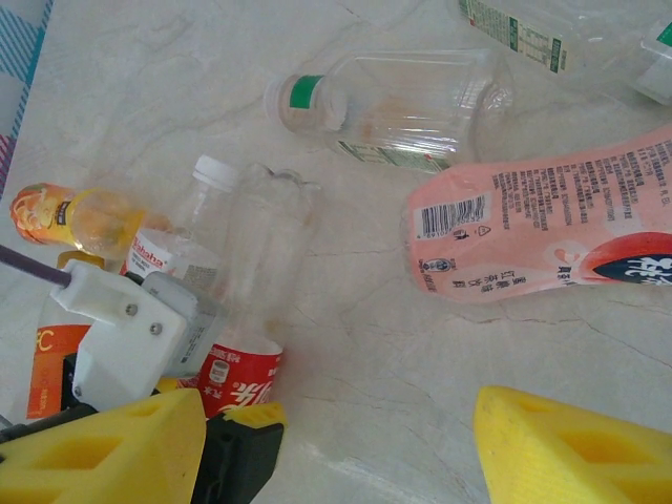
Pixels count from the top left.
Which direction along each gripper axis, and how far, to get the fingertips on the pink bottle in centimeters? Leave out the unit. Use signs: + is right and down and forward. (8.9, -0.5, 9.2)
